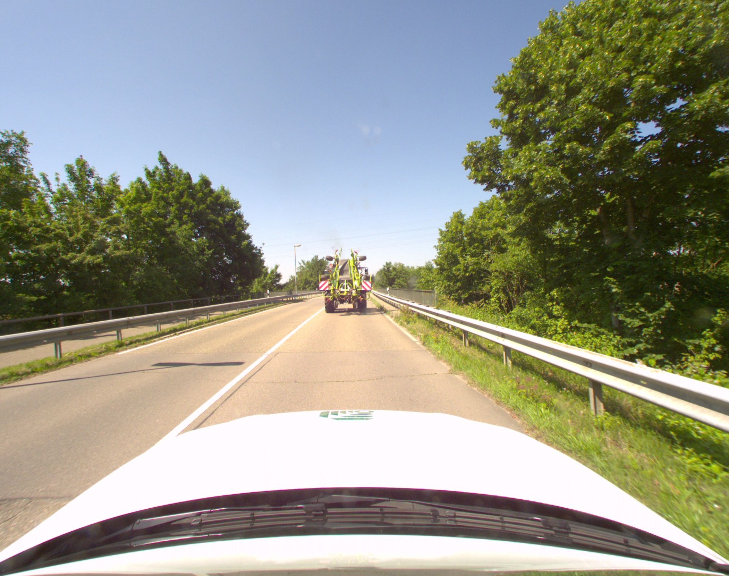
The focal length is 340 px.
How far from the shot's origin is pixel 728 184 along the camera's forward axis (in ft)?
22.0

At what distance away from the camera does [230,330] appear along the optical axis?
441 inches

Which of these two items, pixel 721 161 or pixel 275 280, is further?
pixel 275 280

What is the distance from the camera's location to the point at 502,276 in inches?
690

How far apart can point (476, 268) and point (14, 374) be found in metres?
16.4

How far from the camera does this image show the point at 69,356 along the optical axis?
6.84 m

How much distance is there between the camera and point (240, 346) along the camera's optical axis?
8036mm

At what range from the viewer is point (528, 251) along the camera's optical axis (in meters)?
12.7

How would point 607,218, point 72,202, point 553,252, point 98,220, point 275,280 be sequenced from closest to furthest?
point 607,218 → point 553,252 → point 98,220 → point 72,202 → point 275,280

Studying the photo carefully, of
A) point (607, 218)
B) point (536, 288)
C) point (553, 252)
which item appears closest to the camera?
point (607, 218)

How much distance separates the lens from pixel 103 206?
679 inches

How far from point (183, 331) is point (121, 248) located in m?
7.42

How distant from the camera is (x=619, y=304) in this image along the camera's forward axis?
8601 millimetres

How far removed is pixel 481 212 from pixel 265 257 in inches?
835

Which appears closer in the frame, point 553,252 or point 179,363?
point 179,363

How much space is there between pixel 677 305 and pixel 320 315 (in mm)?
12619

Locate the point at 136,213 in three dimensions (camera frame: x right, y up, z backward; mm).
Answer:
(-14305, 4568, -20095)

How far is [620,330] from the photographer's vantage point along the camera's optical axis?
907 cm

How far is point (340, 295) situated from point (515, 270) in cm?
872

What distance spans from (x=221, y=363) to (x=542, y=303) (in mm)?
11679

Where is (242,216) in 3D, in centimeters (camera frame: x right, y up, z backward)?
(-1170, 678, -3125)

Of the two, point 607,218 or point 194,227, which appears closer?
point 607,218

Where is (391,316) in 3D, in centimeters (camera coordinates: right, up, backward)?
(118, -127, -1520)
